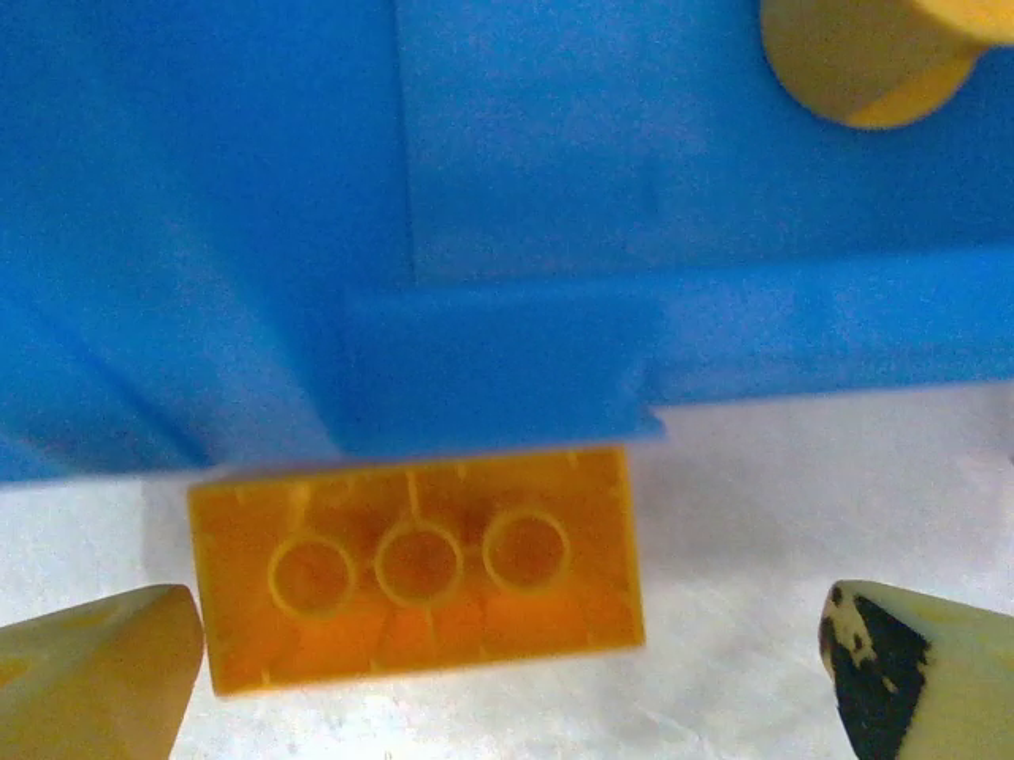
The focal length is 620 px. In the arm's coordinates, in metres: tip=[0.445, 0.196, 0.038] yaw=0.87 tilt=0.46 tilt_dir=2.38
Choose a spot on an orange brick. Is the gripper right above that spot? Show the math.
Orange brick: at (420, 572)
Spot straight below the gripper: (509, 616)
Gap right in the image ~ -0.012 m
Gap up in the image ~ 0.007 m
Image right, in the arm's axes = (cos(yaw), sin(yaw)) = (cos(0.87), sin(0.87)) = (0.645, 0.764)
Image up, in the arm's axes = (-sin(yaw), cos(yaw)) = (-0.764, 0.645)
Move = gap right * image right + gap up * image up = -0.012 * (0.645, 0.764) + 0.007 * (-0.764, 0.645) = (-0.013, -0.005) m
Target = tip + move = (0.445, 0.196) + (-0.013, -0.005) = (0.432, 0.191) m
Length of the move = sqrt((-0.013)**2 + (-0.005)**2) = 0.014 m
Lined up (within 0.02 m)? 0.014 < 0.02, so yes
